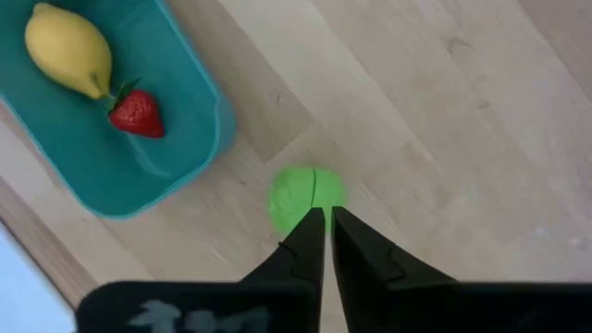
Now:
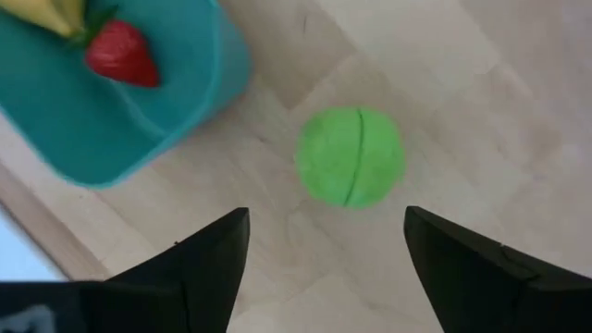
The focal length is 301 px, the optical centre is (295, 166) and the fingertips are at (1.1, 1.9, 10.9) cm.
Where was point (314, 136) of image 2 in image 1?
[280, 185]
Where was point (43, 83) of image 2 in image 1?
[74, 134]
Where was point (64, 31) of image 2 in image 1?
[95, 95]
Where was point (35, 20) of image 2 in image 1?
[72, 86]
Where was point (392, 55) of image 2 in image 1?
[340, 127]
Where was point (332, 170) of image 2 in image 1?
[293, 213]
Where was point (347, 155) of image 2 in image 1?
[304, 202]
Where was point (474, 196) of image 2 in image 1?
[401, 233]
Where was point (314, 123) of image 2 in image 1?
[281, 176]
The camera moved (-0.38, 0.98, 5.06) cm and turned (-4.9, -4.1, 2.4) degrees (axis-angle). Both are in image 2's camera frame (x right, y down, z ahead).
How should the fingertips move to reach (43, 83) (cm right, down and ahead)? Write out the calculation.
Same point in image 1: (74, 134)
Lens distortion: small
With the camera's turn undone = (74, 134) rotated by (4.9, 4.1, -2.4) degrees = (102, 118)
Shift in x = 102 − 43 = 59 px
Pixels from centre = 102 − 295 = -193 px
Depth = (focal length × move right − pixels from centre × move ahead) ÷ shift = (301 × (-0.38) − (-193) × 5.06) ÷ 59 = (-114.38 − (-976.58)) ÷ 59 = 862.2 ÷ 59 = 14.6 cm
Right of the camera ≈ -12.4 cm
Down from the camera ≈ -4.1 cm
From the fingertips = (right, down, depth) − fingertips = (-12.4, -4.1, 14.6) − (1.1, 1.9, 10.9) = (-13.5, -6.0, 3.7) cm
Between the fingers? no
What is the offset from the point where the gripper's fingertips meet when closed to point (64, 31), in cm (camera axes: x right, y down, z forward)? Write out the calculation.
Same point in image 1: (95, 95)
Lens distortion: small
With the camera's turn undone = (95, 95) rotated by (4.9, 4.1, -2.4) degrees = (117, 79)
Shift in x = 117 − 64 = 53 px
Pixels from centre = 117 − 295 = -178 px
Depth = (focal length × move right − pixels from centre × move ahead) ÷ shift = (301 × (-0.38) − (-178) × 5.06) ÷ 53 = (-114.38 − (-900.68)) ÷ 53 = 786.3 ÷ 53 = 14.8 cm
Right of the camera ≈ -11.5 cm
Down from the camera ≈ -6.7 cm
From the fingertips = (right, down, depth) − fingertips = (-11.5, -6.7, 14.8) − (1.1, 1.9, 10.9) = (-12.6, -8.6, 3.9) cm
Between the fingers? no
